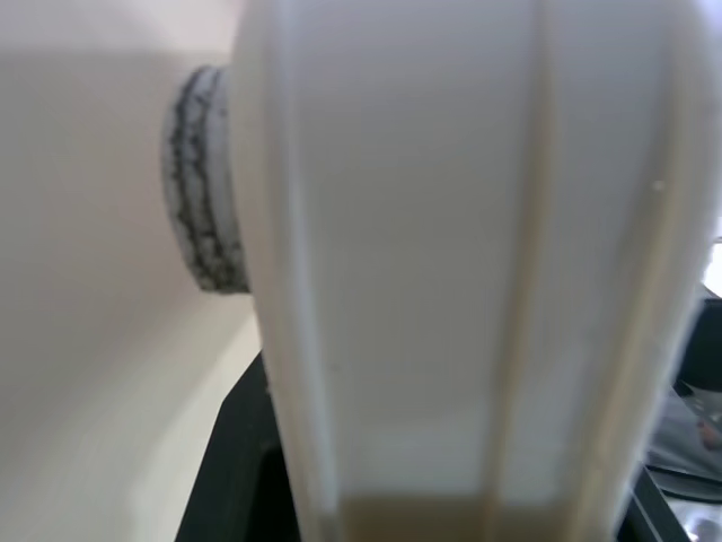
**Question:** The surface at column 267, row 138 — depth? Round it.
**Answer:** 5 cm

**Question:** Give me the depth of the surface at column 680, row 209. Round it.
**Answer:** 5 cm

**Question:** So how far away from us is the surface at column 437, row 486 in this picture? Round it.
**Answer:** 6 cm

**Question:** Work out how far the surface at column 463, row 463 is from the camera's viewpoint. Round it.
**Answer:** 6 cm

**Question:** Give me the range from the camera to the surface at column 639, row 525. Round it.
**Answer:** 6 cm

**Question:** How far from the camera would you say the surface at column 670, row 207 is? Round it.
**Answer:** 6 cm

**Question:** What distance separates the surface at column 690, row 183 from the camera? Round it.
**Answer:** 5 cm

